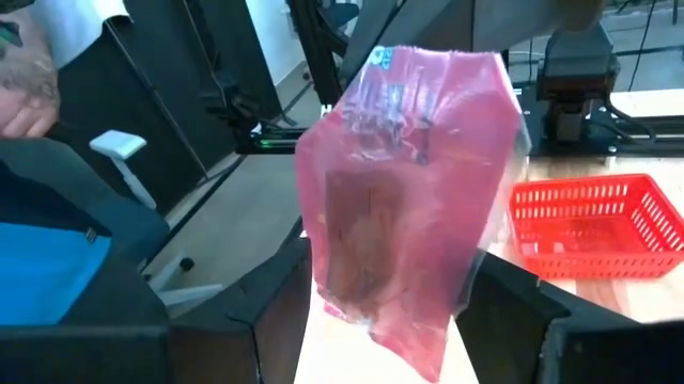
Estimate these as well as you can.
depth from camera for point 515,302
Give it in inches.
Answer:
2.7 in
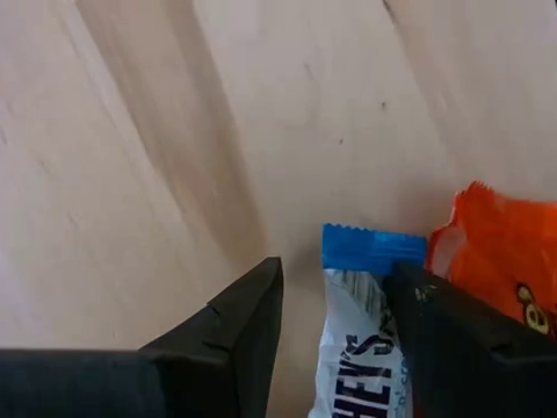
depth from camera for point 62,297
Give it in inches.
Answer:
4.5 in
